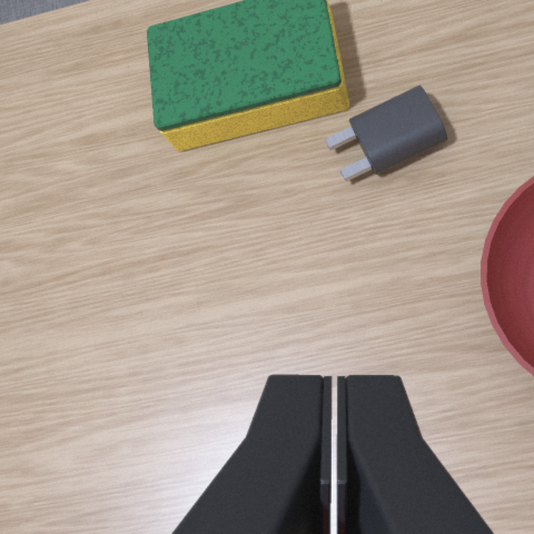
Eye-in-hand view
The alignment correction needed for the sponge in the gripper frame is 2 inches to the left and 0 inches up.
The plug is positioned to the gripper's right.
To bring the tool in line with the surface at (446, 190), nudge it right.
